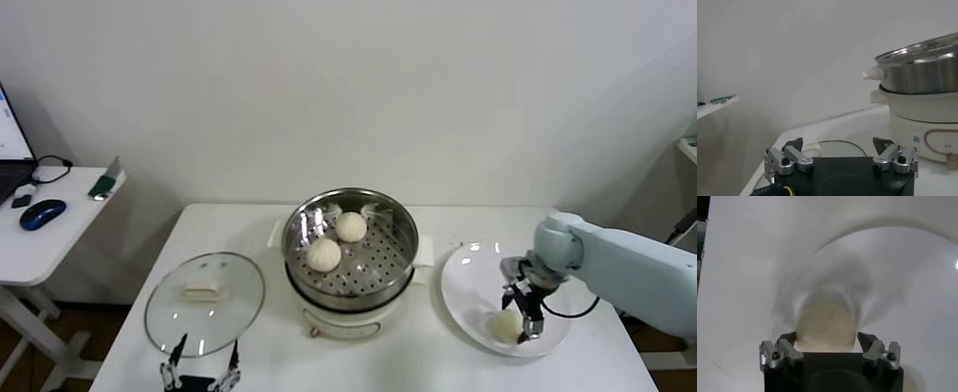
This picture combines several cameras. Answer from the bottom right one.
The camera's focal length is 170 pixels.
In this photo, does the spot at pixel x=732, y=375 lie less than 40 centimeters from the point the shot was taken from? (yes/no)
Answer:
Yes.
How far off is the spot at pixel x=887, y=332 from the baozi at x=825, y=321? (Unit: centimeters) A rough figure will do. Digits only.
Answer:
9
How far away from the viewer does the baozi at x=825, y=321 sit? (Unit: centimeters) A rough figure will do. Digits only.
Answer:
25
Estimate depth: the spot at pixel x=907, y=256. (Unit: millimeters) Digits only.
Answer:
232
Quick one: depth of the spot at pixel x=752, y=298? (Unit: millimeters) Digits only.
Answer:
243
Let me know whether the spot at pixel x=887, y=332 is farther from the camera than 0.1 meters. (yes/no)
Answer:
Yes.
